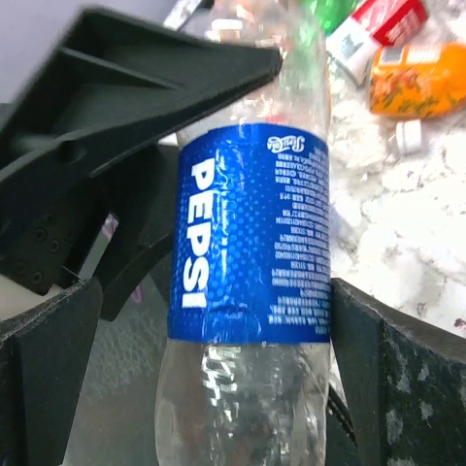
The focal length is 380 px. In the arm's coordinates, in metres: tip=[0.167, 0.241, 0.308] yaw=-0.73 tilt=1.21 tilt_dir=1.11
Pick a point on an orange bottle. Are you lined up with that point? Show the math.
Orange bottle: at (418, 82)
Where the gripper would land if it went straight down: (211, 285)
Gap right in the picture ≈ 0.063 m
Gap up in the picture ≈ 0.196 m
Picture right, in the arm's axes = (cos(yaw), sin(yaw)) = (cos(-0.73), sin(-0.73)) = (0.745, -0.667)
Picture up, in the arm's axes = (-sin(yaw), cos(yaw)) = (0.667, 0.745)
Move = gap right · picture right + gap up · picture up = 0.063 · (0.745, -0.667) + 0.196 · (0.667, 0.745) = (0.178, 0.104) m
Target = tip + move = (0.167, 0.241) + (0.178, 0.104) = (0.345, 0.345) m
Distance to move = √(0.178² + 0.104²) = 0.206 m
Lined up (within 0.02 m)? 0.206 ≥ 0.02, so no
